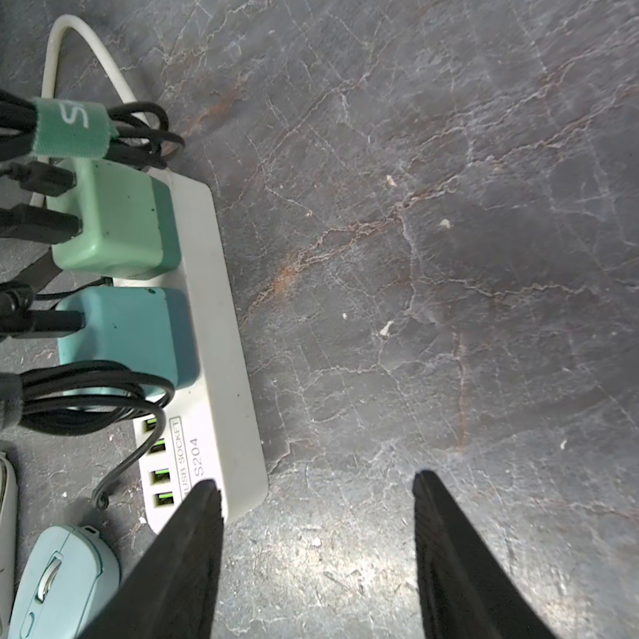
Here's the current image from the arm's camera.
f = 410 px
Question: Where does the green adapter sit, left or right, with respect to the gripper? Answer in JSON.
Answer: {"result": "left"}

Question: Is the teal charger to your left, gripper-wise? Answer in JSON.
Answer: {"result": true}

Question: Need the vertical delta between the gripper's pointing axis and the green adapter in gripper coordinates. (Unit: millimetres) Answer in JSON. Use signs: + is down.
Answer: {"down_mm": -30}

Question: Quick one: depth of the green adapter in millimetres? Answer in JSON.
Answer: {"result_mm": 158}

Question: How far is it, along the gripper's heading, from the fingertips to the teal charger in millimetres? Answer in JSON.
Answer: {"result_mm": 69}

